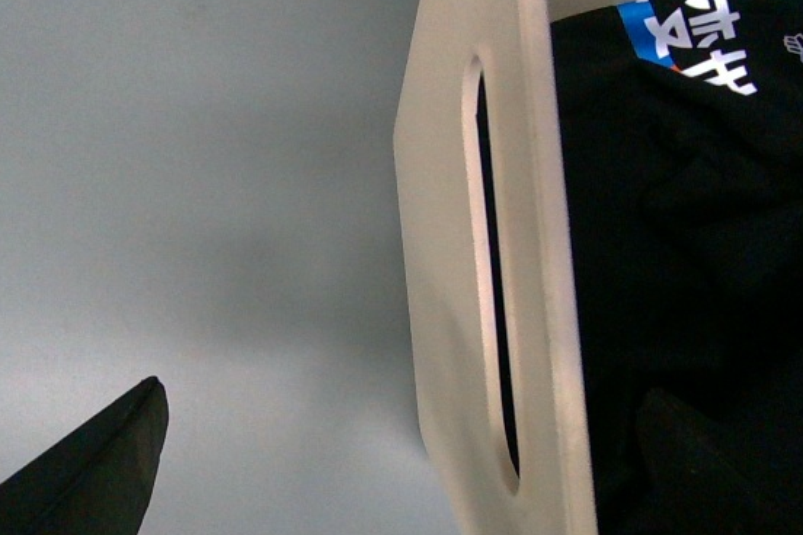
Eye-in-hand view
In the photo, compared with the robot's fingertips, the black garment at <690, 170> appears higher.
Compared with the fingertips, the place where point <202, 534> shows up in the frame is lower.
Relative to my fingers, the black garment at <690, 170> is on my right.
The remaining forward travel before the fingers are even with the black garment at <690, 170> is 0.153 metres.
